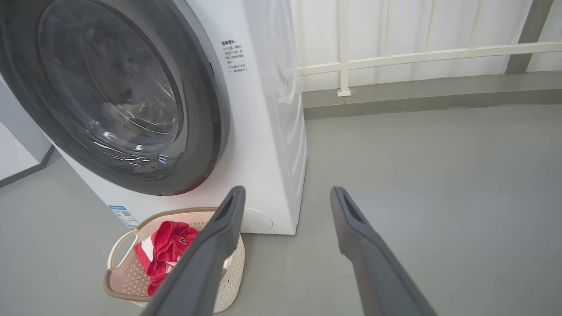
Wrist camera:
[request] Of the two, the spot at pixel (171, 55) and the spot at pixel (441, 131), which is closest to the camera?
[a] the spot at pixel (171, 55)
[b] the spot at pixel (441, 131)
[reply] a
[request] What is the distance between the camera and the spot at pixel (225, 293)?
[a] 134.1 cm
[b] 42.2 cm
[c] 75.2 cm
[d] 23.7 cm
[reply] b
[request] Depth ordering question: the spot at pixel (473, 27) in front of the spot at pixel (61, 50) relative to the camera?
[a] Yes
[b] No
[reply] b
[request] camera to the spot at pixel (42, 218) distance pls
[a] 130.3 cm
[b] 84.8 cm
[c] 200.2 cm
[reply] b
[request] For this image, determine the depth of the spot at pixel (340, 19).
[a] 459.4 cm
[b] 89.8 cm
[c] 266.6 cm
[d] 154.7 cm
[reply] b
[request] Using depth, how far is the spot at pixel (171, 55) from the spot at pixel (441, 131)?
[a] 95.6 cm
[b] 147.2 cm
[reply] a
